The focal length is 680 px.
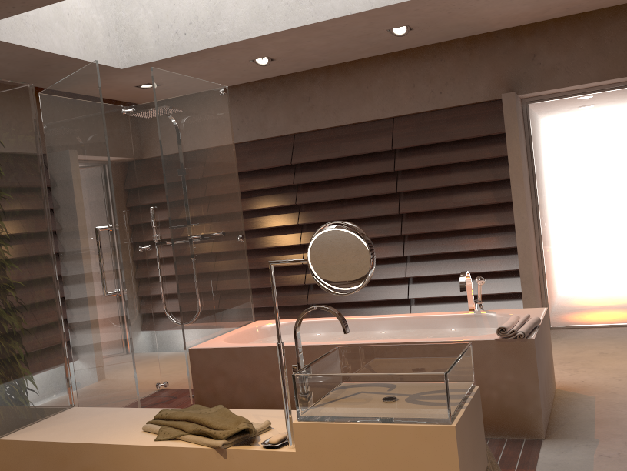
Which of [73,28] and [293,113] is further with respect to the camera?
[293,113]

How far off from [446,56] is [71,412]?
450 cm

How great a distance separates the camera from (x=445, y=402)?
5.33 ft

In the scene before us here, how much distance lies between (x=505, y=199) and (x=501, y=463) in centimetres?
299

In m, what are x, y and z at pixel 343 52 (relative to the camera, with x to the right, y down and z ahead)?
(0.24, -1.49, 5.57)

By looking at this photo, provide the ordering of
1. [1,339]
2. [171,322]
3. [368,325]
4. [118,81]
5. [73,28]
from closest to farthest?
[1,339], [368,325], [73,28], [171,322], [118,81]

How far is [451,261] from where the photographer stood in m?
5.93

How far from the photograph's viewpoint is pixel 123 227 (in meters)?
5.04

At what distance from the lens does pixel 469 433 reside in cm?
175

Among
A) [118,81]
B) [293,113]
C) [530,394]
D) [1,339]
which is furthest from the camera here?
[293,113]

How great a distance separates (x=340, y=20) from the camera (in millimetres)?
4626

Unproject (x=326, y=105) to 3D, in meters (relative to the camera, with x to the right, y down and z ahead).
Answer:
(0.12, -1.20, 6.30)

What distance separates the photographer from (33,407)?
2.34m

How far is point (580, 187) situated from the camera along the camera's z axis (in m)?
5.77

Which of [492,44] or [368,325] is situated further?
[492,44]

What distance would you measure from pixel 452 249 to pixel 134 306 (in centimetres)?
269

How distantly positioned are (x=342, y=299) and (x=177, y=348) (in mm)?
1730

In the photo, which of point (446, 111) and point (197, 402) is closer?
point (197, 402)

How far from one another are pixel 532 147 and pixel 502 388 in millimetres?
3067

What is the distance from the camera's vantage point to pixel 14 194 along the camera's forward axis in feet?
7.73

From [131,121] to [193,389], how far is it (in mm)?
2217

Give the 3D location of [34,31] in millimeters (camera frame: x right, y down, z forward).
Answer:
(-1828, -1338, 4453)

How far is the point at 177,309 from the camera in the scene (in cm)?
518
